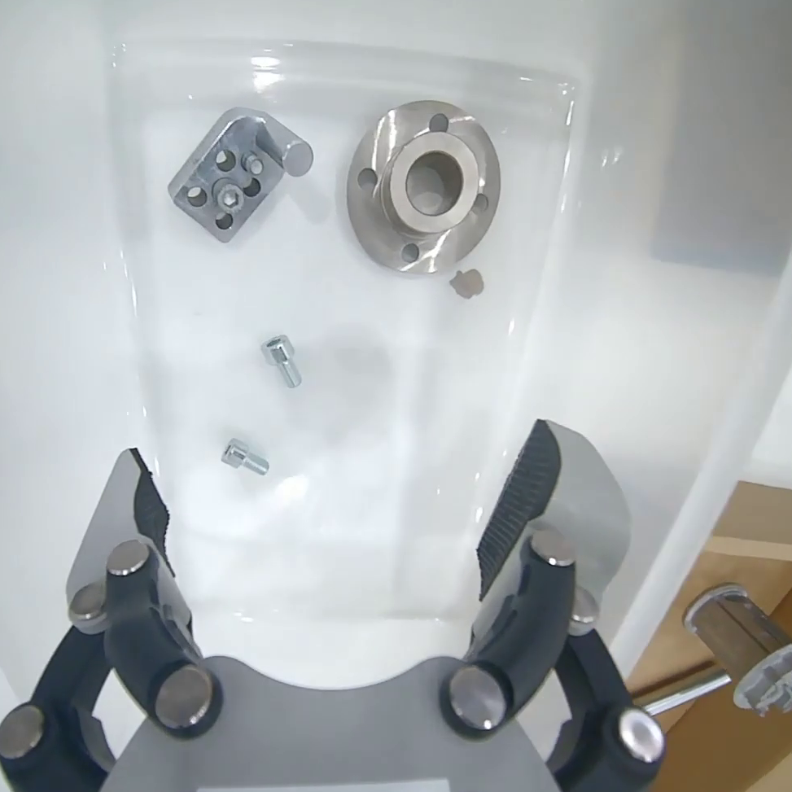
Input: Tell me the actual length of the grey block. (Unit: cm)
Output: 4.6
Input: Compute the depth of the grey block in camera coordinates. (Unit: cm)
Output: 13.9
